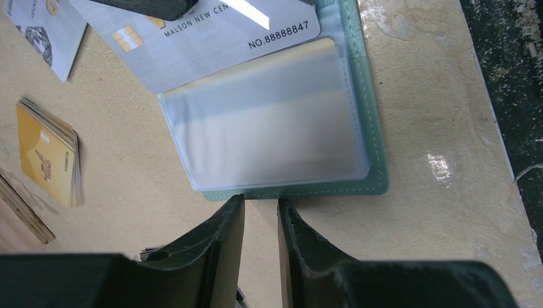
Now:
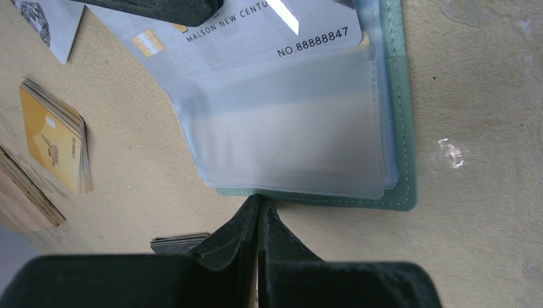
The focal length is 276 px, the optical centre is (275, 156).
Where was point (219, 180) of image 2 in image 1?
[204, 183]
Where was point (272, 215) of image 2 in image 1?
on the gripper
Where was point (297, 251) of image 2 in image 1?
on the gripper
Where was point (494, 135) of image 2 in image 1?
[433, 129]
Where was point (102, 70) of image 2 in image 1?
[96, 87]
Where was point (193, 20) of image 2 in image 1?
moved
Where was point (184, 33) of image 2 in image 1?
moved
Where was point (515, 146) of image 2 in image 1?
[451, 138]
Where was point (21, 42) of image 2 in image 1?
[20, 64]
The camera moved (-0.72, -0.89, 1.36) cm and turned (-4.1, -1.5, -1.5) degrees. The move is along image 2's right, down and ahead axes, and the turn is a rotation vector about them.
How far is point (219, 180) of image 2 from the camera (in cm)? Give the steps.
In image 1: (204, 183)
Lens distortion: small
With the camera's turn undone = (204, 183) rotated by (4.1, 1.5, 1.5) degrees = (212, 161)
Shift in y = 161 − 180 = -19 px
Pixels from centre = 161 − 156 = 5 px
Depth = (focal length × move down − pixels from centre × move ahead) / shift = (276 × (-0.89) − 5 × 1.36) / (-19) = (-245.64 − 6.8) / (-19) = -252.44 / (-19) = 13.3 cm
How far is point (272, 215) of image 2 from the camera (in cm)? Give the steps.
In image 1: it moves with the camera, so can't triangulate
Depth by eye ≈ 10.9 cm
